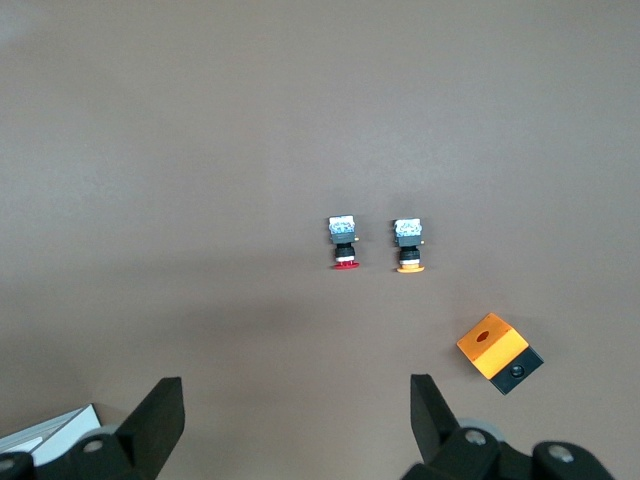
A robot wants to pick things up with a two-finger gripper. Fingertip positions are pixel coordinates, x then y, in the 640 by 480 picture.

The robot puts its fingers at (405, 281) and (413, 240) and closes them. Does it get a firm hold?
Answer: No

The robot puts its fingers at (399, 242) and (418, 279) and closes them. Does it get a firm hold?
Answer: No

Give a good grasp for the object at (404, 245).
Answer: [[388, 245], [425, 243]]

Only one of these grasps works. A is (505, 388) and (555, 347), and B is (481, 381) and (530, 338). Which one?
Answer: B

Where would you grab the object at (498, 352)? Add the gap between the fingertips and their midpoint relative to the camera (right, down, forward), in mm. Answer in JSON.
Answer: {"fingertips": [[475, 374], [524, 332]], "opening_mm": 90, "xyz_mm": [248, 157, 538]}

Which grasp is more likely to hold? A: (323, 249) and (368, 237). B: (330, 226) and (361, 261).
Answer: A

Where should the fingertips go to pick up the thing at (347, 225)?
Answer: [[327, 244], [364, 238]]

